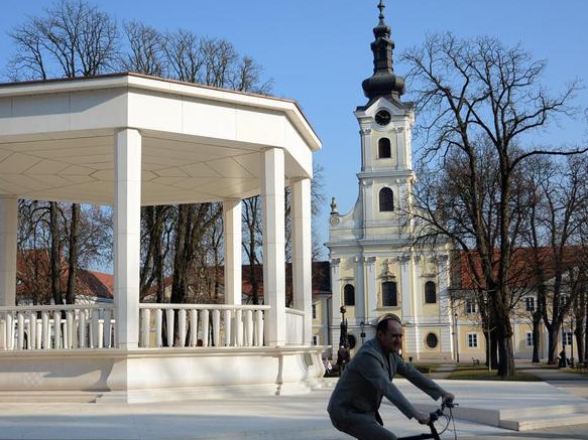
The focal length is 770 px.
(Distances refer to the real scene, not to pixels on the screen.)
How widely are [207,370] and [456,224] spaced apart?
883 inches

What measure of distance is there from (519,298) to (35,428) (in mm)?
31635

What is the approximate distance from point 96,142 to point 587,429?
11426 millimetres

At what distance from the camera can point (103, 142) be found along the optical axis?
1695 cm

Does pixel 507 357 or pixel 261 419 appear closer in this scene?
pixel 261 419

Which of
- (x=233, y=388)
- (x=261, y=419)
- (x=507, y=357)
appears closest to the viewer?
(x=261, y=419)

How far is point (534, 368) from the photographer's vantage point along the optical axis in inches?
2123

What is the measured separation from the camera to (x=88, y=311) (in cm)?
1595

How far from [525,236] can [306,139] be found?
22.7m

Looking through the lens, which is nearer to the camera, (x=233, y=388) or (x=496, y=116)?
(x=233, y=388)

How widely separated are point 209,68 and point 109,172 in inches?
695

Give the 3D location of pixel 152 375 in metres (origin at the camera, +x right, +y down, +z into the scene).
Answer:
(-2.83, 3.12, 15.25)

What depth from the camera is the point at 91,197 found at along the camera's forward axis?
23.9m

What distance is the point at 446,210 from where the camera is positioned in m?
35.5

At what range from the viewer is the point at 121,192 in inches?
617

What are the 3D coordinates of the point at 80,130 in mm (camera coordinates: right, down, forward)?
(-4400, -1845, 15786)

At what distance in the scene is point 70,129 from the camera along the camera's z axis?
1578cm

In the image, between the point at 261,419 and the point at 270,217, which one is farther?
the point at 270,217

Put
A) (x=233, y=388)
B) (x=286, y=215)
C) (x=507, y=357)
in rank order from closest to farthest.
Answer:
(x=233, y=388) < (x=507, y=357) < (x=286, y=215)

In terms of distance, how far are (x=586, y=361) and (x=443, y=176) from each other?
1842cm

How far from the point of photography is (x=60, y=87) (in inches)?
621

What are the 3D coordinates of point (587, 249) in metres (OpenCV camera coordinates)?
(15.76, 1.59, 42.03)

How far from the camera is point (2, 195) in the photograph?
857 inches
